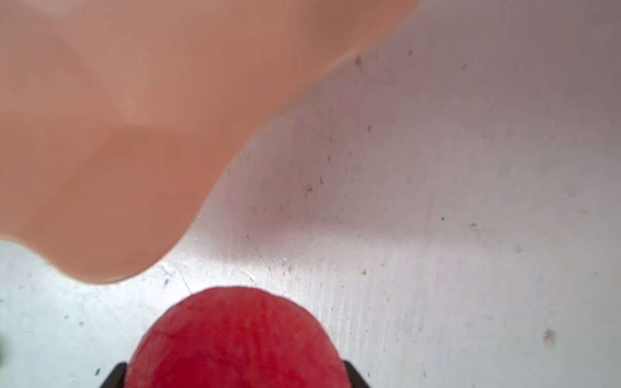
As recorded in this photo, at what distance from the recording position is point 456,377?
0.621ft

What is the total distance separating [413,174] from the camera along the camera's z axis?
166 millimetres

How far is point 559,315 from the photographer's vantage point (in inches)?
7.56

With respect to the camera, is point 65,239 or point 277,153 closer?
point 65,239

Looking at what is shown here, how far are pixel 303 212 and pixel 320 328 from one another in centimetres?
8.0

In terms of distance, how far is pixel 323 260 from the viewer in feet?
0.543

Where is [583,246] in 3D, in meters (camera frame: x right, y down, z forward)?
(0.117, 0.021, 0.187)

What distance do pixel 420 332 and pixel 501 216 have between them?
0.061 metres

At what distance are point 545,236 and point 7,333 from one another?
25.5cm

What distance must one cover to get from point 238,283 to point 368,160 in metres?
0.078

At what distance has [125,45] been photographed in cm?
11.9

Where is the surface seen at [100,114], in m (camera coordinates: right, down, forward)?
(-0.076, -0.027, 0.112)

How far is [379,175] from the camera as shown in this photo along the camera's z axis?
16.3 cm

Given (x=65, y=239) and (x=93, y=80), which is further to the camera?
(x=93, y=80)

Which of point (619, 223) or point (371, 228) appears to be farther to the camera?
point (619, 223)

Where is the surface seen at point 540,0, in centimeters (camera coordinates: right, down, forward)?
(8.9, -7.3, 16.3)

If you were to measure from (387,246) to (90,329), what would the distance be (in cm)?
14.5

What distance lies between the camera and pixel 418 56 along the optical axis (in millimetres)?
157

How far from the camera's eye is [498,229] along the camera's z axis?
0.585ft

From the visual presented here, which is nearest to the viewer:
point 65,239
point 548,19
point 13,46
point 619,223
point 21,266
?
point 65,239

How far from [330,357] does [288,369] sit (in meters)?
0.012

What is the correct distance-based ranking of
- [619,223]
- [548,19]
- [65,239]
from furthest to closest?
[619,223] → [548,19] → [65,239]

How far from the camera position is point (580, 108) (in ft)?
0.573
